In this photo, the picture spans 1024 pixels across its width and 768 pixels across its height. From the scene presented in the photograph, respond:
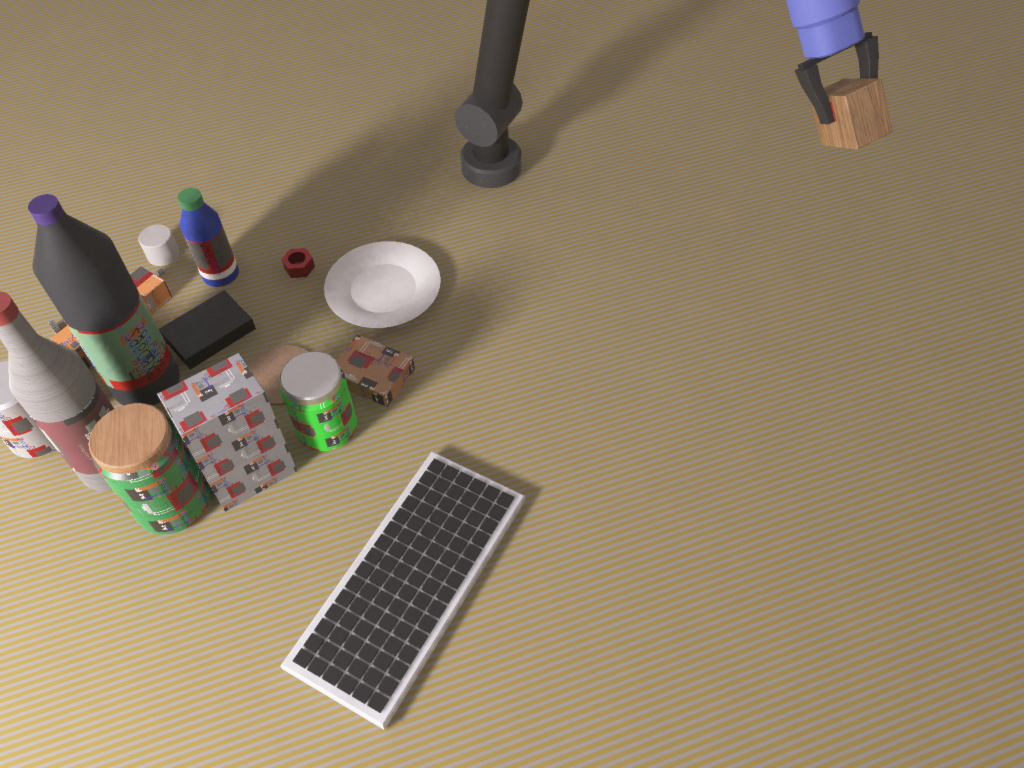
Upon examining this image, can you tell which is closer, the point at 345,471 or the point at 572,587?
the point at 572,587

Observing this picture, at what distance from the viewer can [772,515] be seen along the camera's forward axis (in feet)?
3.495

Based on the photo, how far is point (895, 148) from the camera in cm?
143.9

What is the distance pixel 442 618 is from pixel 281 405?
0.366 m

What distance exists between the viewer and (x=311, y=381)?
3.447 feet

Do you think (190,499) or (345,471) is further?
(345,471)

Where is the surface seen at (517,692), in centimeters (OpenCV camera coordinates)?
(0.6, 32.2, 95.0)

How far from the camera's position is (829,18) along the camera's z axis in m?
0.986

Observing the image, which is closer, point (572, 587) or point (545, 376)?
point (572, 587)

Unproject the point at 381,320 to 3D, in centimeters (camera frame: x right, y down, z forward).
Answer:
(-17.7, -8.6, 123.5)

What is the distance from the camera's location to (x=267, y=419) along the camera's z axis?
1010mm

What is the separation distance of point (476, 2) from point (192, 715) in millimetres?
1324

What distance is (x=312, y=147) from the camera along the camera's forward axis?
57.70 inches

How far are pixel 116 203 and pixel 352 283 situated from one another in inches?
16.50

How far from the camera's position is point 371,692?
0.936m

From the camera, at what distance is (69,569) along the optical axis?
104.1cm

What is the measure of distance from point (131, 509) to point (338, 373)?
0.896ft
